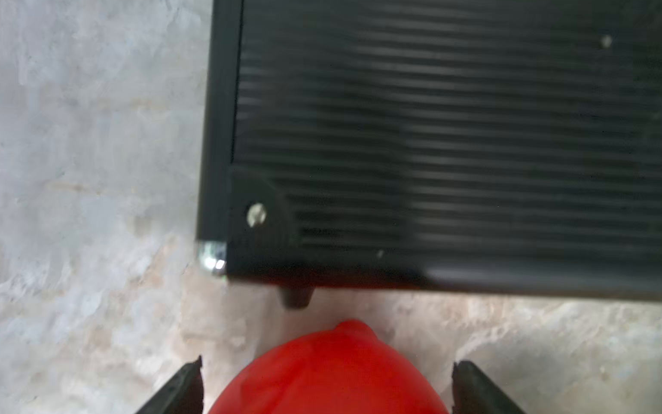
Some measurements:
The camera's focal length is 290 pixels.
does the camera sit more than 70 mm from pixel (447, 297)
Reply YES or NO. YES
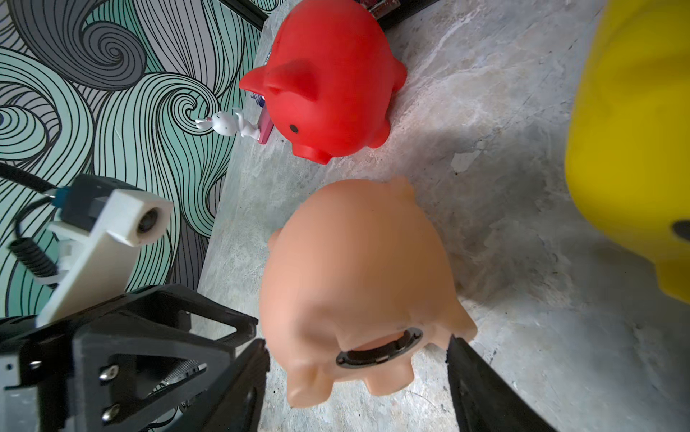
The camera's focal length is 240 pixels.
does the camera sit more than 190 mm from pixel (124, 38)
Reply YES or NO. YES
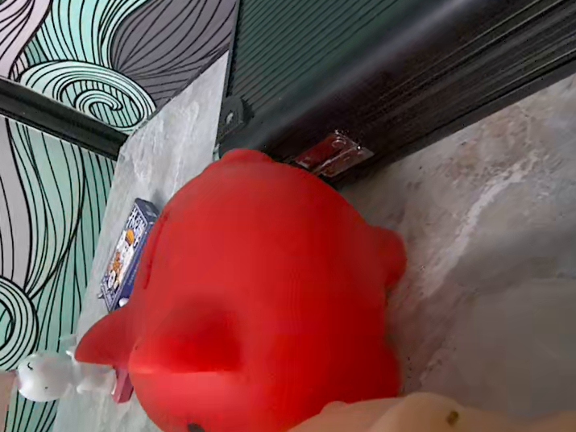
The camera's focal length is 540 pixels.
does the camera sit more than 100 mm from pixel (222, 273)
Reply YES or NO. YES
